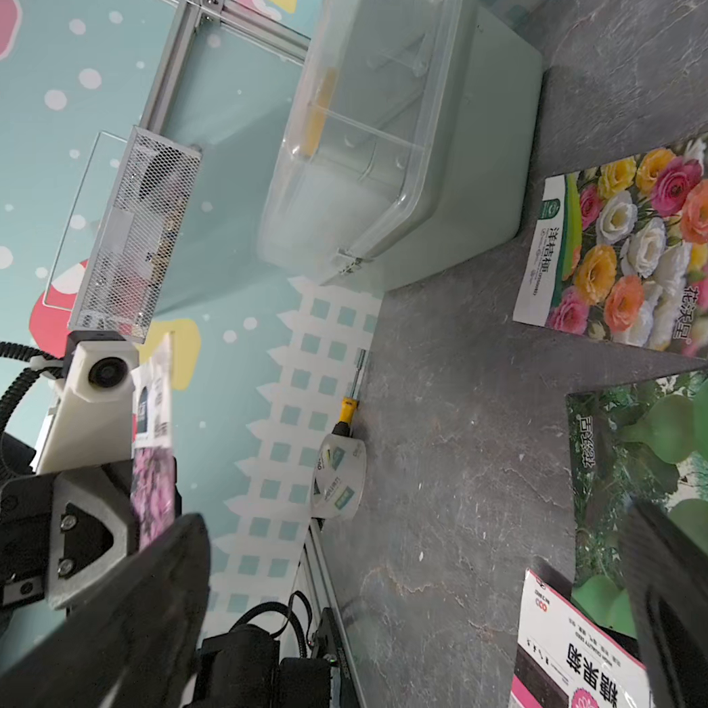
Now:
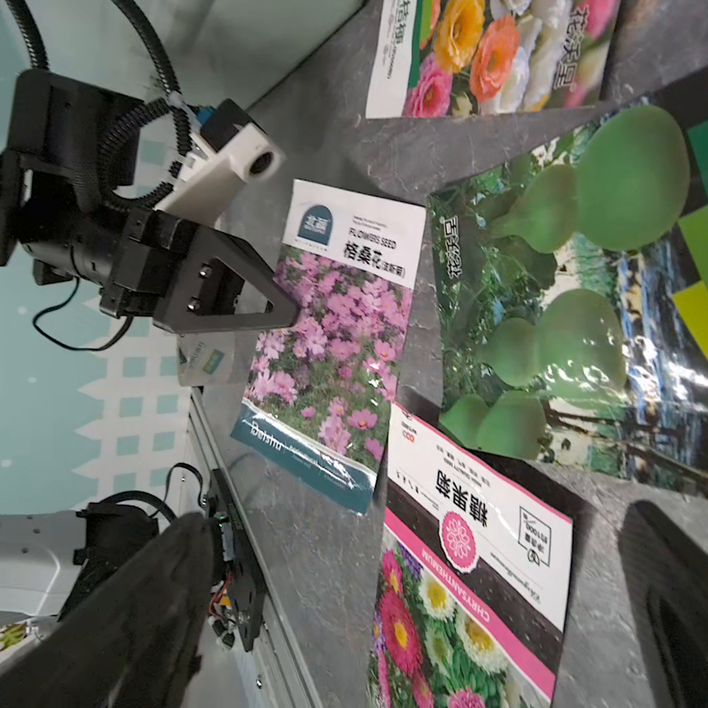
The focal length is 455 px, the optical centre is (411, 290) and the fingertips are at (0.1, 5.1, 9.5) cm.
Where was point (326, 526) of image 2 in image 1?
[446, 687]
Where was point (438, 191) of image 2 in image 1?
[576, 393]
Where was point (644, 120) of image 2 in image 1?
out of view
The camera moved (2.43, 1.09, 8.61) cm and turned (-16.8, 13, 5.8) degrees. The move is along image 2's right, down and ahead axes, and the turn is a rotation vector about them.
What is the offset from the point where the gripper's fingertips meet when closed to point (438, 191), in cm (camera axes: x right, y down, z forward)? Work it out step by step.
Match in image 1: (576, 393)
Lens distortion: small, but non-square pixels can throw off triangulation
Estimated depth ≈ 23.1 cm
Right of the camera ≈ 1.4 cm
Down from the camera ≈ -4.7 cm
From the fingertips = (right, down, depth) − fingertips = (1.4, -4.7, 23.1) − (0.1, 5.1, 9.5) = (1.3, -9.8, 13.6) cm
Would closing now pinch that exact spot? no
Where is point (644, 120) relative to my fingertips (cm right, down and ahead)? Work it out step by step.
Match in image 1: out of view, so can't triangulate
Estimated depth ≈ 15.0 cm
Right of the camera ≈ 7.7 cm
Down from the camera ≈ -5.2 cm
From the fingertips = (right, down, depth) − fingertips = (7.7, -5.2, 15.0) − (0.1, 5.1, 9.5) = (7.6, -10.3, 5.5) cm
Would closing now pinch that exact spot? no
